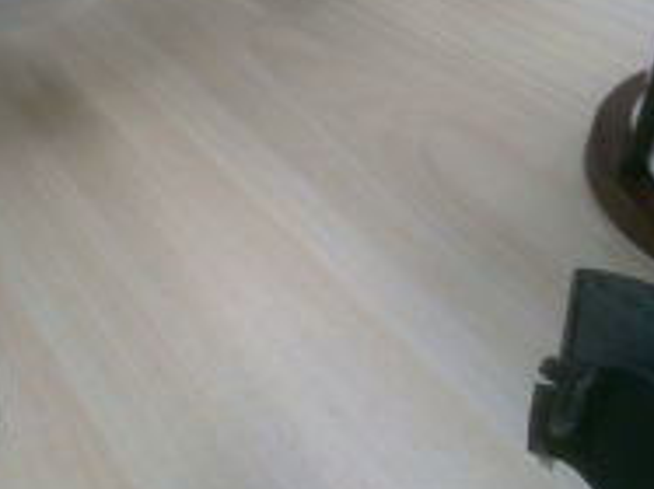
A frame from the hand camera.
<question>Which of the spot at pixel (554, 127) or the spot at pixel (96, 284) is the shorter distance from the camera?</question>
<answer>The spot at pixel (96, 284)</answer>
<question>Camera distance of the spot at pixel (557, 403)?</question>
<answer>99 millimetres</answer>
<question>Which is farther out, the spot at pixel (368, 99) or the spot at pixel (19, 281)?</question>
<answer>The spot at pixel (368, 99)</answer>
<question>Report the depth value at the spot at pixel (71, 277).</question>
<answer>226 millimetres</answer>
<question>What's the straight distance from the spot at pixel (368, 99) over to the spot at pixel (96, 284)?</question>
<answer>124 millimetres</answer>
